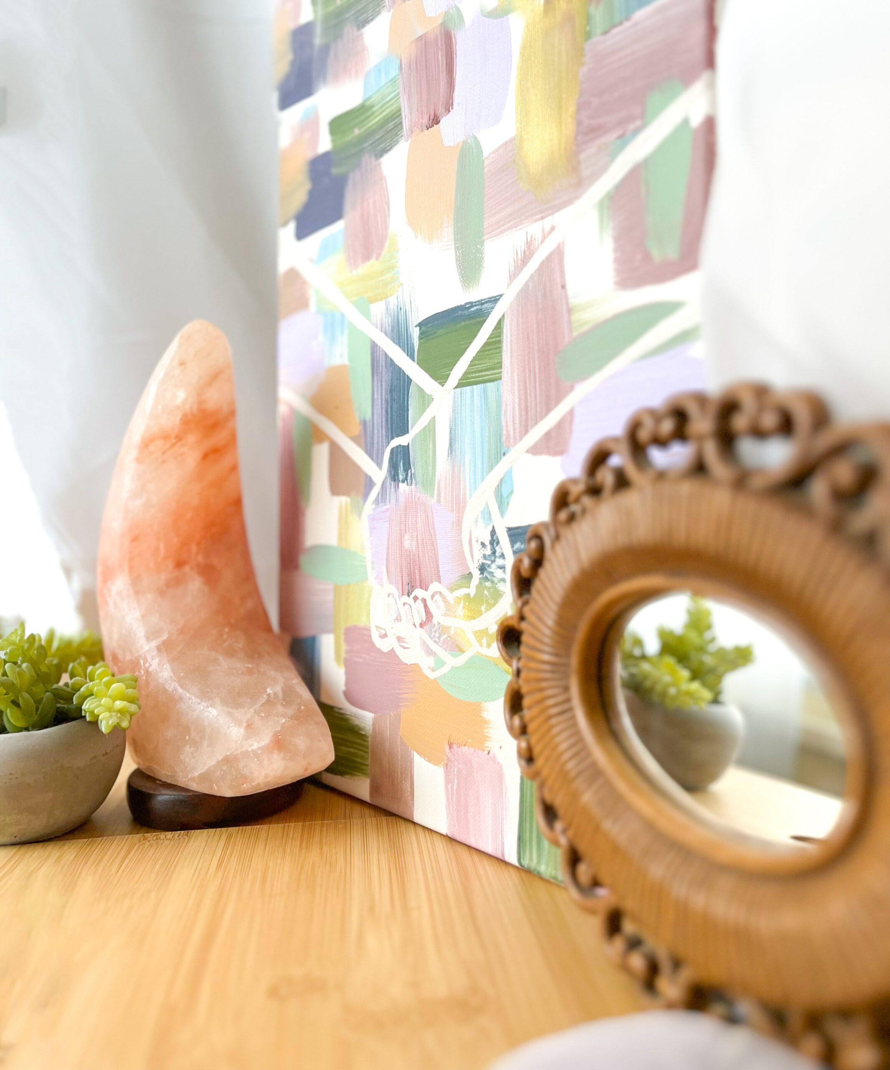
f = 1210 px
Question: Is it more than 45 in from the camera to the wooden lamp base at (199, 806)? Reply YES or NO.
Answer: NO.

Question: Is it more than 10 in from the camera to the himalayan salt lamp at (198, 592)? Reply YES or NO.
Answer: YES.

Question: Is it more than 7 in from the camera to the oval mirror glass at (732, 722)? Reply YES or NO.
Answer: YES.

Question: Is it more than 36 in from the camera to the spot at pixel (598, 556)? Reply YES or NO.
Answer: NO.

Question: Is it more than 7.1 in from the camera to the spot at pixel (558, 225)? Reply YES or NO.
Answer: YES.

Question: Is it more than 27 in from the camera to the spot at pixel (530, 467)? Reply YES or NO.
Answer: NO.

